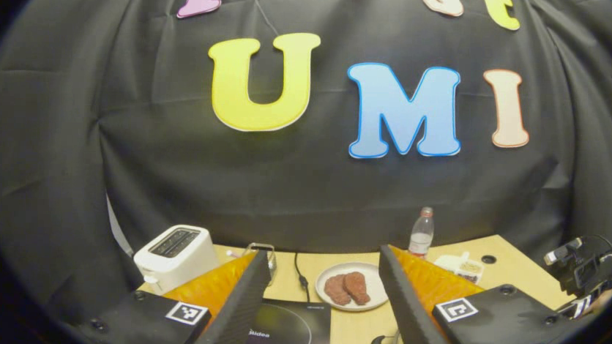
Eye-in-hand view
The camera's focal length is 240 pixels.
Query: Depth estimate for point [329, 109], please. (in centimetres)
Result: About 61.8 centimetres.
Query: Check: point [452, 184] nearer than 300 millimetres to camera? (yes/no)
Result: No.
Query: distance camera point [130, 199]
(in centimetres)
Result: Close to 71.1 centimetres.
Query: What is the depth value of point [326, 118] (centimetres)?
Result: 62.5 centimetres.
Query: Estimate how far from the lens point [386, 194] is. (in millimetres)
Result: Its depth is about 660 millimetres.
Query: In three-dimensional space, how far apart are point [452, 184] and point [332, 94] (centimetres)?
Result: roughly 47.9 centimetres
